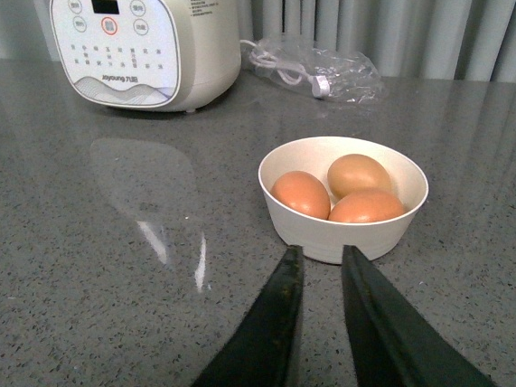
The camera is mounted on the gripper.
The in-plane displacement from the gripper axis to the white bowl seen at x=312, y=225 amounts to 0.8 centimeters right and 6.4 centimeters down.
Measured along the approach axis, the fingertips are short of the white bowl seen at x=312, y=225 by 9.5 centimeters.
